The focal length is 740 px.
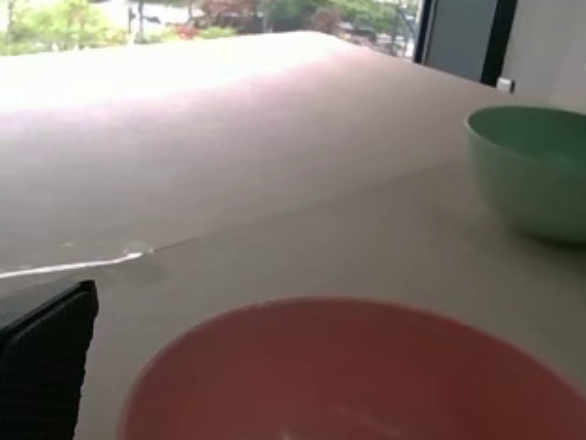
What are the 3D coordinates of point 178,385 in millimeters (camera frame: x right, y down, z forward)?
(-35, 50, 229)

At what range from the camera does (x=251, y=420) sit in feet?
0.83

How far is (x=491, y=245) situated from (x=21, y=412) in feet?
1.33

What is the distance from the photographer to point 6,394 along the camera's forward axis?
0.237 ft

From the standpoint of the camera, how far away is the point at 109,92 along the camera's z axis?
2.129 ft

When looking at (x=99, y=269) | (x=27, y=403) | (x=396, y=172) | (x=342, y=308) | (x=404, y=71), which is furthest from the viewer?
(x=404, y=71)

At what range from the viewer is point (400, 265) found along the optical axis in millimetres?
420

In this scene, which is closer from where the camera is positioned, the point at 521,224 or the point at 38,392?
the point at 38,392

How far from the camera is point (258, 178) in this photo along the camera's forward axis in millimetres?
509

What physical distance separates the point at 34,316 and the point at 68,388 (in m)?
0.01

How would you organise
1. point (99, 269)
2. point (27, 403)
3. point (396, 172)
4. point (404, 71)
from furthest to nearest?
1. point (404, 71)
2. point (396, 172)
3. point (99, 269)
4. point (27, 403)

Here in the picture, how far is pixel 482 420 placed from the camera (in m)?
0.25

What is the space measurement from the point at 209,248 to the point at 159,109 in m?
0.24

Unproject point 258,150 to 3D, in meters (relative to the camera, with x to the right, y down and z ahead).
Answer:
(-0.025, -0.051, 0.556)

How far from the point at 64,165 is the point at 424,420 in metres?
0.32

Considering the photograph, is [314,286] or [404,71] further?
[404,71]

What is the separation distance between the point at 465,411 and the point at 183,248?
19.7 centimetres

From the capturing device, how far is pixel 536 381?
0.24m

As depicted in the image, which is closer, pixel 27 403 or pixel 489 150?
pixel 27 403

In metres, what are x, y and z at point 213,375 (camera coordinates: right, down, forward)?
(-0.025, 0.050, 0.244)

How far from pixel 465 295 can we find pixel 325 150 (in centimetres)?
21.1

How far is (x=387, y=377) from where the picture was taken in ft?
0.86

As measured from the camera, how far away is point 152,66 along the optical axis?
0.75 meters
